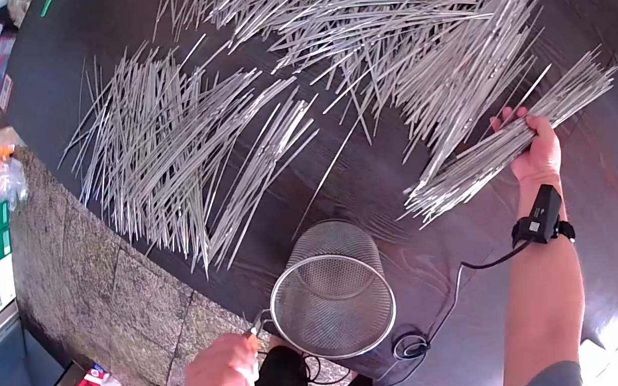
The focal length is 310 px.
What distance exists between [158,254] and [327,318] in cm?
35.4

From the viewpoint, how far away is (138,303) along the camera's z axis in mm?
1159

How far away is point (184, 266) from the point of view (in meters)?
0.559

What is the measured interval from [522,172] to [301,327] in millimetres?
401

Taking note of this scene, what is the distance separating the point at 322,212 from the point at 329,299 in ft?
0.503

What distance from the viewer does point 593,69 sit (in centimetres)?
30.5

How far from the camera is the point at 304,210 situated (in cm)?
50.7

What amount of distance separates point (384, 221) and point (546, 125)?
30.2 centimetres

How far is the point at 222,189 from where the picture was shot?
51.6 cm

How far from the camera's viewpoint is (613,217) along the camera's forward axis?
1.421 ft

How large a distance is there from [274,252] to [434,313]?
0.329 meters

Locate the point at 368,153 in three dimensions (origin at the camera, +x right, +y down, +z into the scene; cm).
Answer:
(9.0, -6.2, 47.3)

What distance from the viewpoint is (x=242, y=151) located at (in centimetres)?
49.8

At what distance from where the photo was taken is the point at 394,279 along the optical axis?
52.5cm

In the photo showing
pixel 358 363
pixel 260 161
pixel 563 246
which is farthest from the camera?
pixel 358 363

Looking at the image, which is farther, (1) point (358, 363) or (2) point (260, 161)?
(1) point (358, 363)

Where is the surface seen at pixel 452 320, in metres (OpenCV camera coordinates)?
(0.271, 0.249, 0.520)

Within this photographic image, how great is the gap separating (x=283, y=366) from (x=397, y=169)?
0.460 m

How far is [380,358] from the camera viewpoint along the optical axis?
57.1cm

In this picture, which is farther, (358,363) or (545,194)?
(358,363)

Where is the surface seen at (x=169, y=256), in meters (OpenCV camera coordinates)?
(-0.278, 0.114, 0.556)

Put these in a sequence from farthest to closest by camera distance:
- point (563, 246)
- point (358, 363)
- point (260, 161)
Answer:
point (358, 363) → point (260, 161) → point (563, 246)
